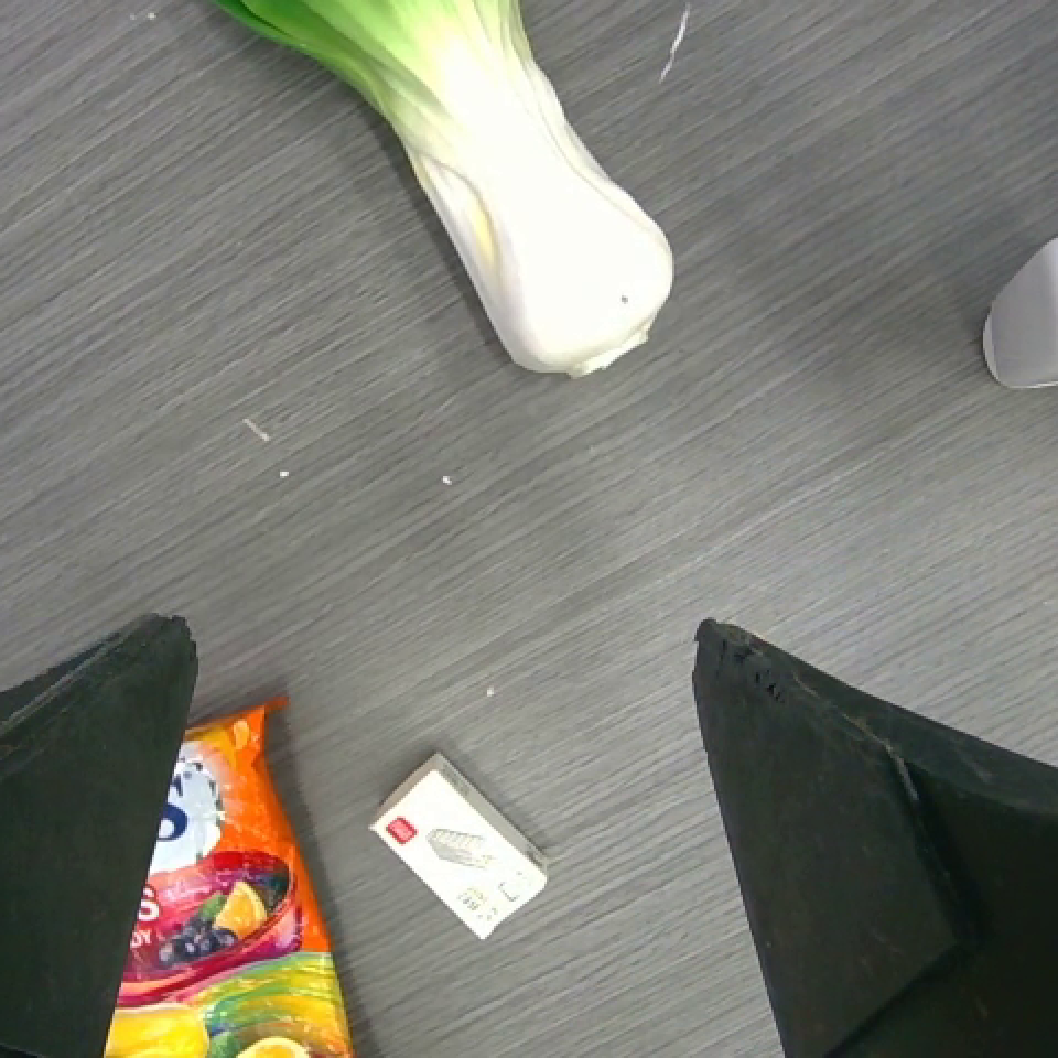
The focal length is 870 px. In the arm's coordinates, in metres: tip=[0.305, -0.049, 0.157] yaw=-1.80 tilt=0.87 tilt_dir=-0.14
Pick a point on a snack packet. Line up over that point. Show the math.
Snack packet: at (230, 975)
Going straight down, the gripper lands at: (488, 582)
Gap right in the image ≈ -0.082 m
Gap up in the image ≈ -0.128 m
Image right, in the arm's axes = (cos(yaw), sin(yaw)) = (cos(-1.80), sin(-1.80)) = (-0.227, -0.974)
Image up, in the arm's axes = (-sin(yaw), cos(yaw)) = (0.974, -0.227)
Move = gap right · image right + gap up · image up = -0.082 · (-0.227, -0.974) + (-0.128) · (0.974, -0.227) = (-0.106, 0.109) m
Target = tip + move = (0.305, -0.049) + (-0.106, 0.109) = (0.199, 0.060) m
Length of the move = √((-0.106)² + 0.109²) = 0.152 m
Lined up to begin with (within 0.02 m)? 0.152 ≥ 0.02, so no
